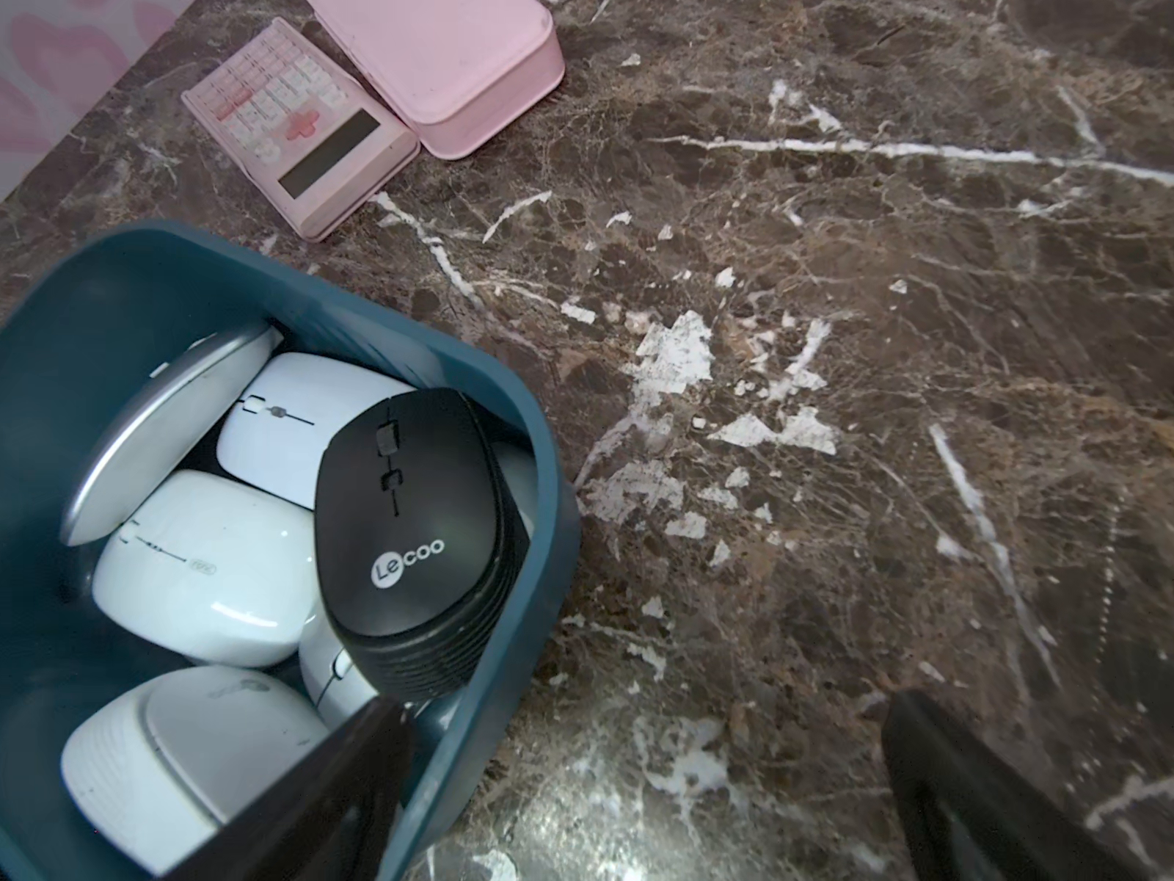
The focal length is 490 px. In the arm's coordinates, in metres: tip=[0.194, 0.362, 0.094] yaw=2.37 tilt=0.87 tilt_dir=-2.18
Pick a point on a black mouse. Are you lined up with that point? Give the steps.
Black mouse: pixel (418, 527)
Going straight down, the gripper lands at: (687, 697)
Gap right in the image ≈ -0.072 m
Gap up in the image ≈ 0.043 m
Image right, in the arm's axes = (cos(yaw), sin(yaw)) = (cos(2.37), sin(2.37)) = (-0.717, 0.697)
Image up, in the arm's axes = (-sin(yaw), cos(yaw)) = (-0.697, -0.717)
Move = gap right × image right + gap up × image up = -0.072 × (-0.717, 0.697) + 0.043 × (-0.697, -0.717) = (0.022, -0.081) m
Goal = tip + move = (0.194, 0.362) + (0.022, -0.081) = (0.216, 0.281) m
Distance to move = √(0.022² + (-0.081)²) = 0.084 m
Lined up (within 0.02 m)? 0.084 ≥ 0.02, so no
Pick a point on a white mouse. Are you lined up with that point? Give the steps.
White mouse: pixel (208, 573)
Going straight down, the gripper lands at: (687, 697)
Gap right in the image ≈ -0.173 m
Gap up in the image ≈ 0.036 m
Image right, in the arm's axes = (cos(yaw), sin(yaw)) = (cos(2.37), sin(2.37)) = (-0.717, 0.697)
Image up, in the arm's axes = (-sin(yaw), cos(yaw)) = (-0.697, -0.717)
Move = gap right × image right + gap up × image up = -0.173 × (-0.717, 0.697) + 0.036 × (-0.697, -0.717) = (0.099, -0.146) m
Goal = tip + move = (0.194, 0.362) + (0.099, -0.146) = (0.293, 0.216) m
Distance to move = √(0.099² + (-0.146)²) = 0.176 m
Lined up (within 0.02 m)? 0.176 ≥ 0.02, so no
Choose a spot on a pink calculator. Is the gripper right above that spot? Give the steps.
Pink calculator: pixel (305, 133)
Going straight down, the gripper lands at: (687, 697)
Gap right in the image ≈ -0.203 m
Gap up in the image ≈ 0.260 m
Image right, in the arm's axes = (cos(yaw), sin(yaw)) = (cos(2.37), sin(2.37)) = (-0.717, 0.697)
Image up, in the arm's axes = (-sin(yaw), cos(yaw)) = (-0.697, -0.717)
Move = gap right × image right + gap up × image up = -0.203 × (-0.717, 0.697) + 0.260 × (-0.697, -0.717) = (-0.036, -0.328) m
Goal = tip + move = (0.194, 0.362) + (-0.036, -0.328) = (0.158, 0.034) m
Distance to move = √((-0.036)² + (-0.328)²) = 0.330 m
Lined up (within 0.02 m)? 0.330 ≥ 0.02, so no
